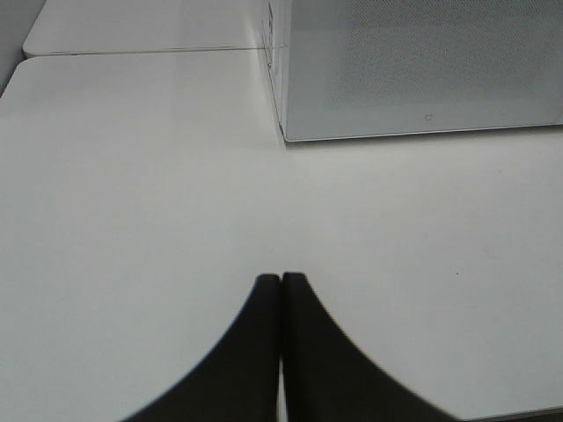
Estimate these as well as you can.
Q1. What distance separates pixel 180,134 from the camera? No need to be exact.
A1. Along the camera's viewing axis, pixel 180,134 is 54cm out.

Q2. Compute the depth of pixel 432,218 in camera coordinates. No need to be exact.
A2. Along the camera's viewing axis, pixel 432,218 is 46cm out.

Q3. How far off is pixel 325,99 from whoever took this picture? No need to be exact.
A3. From the viewpoint of this photo, pixel 325,99 is 47cm away.

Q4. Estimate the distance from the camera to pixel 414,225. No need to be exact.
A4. Measured from the camera, pixel 414,225 is 45cm away.

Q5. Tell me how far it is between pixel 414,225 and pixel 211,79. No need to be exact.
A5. Pixel 414,225 and pixel 211,79 sit about 35cm from each other.

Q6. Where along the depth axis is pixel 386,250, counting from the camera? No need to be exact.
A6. Pixel 386,250 lies at roughly 43cm from the camera.

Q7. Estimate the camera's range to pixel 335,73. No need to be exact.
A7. In this image, the depth of pixel 335,73 is roughly 45cm.

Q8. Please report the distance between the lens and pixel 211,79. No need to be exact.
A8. As far as I can tell, pixel 211,79 is 62cm from the camera.

